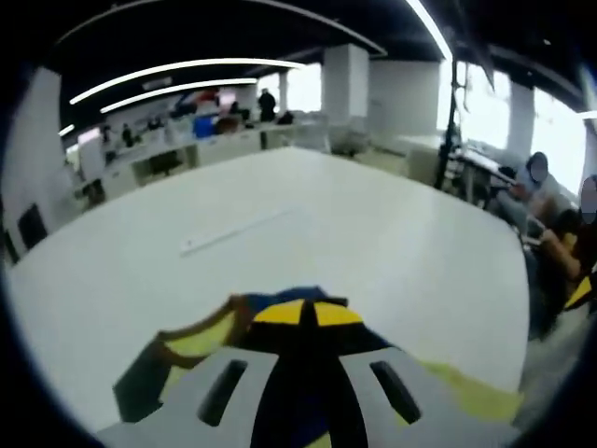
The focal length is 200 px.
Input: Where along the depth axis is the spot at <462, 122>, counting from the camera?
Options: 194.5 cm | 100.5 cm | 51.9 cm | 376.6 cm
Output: 51.9 cm
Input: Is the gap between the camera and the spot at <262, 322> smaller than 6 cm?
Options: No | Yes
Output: No
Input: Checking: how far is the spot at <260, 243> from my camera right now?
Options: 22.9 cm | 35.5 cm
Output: 35.5 cm
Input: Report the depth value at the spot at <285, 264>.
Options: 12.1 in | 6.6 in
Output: 12.1 in
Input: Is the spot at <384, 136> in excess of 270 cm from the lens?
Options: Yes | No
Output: Yes
